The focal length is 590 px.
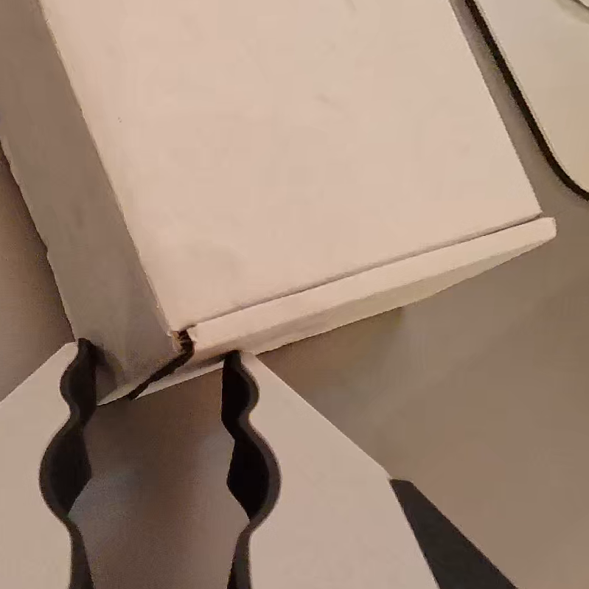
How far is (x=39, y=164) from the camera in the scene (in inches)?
5.59

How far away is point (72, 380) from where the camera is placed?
0.109 m

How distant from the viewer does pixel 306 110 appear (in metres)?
0.146

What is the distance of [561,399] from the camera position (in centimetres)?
23.4

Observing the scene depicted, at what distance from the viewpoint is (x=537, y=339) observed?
23.9cm

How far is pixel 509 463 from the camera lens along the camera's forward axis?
0.212m

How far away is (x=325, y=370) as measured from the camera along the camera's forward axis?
0.189 meters

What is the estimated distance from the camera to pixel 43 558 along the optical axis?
67 mm
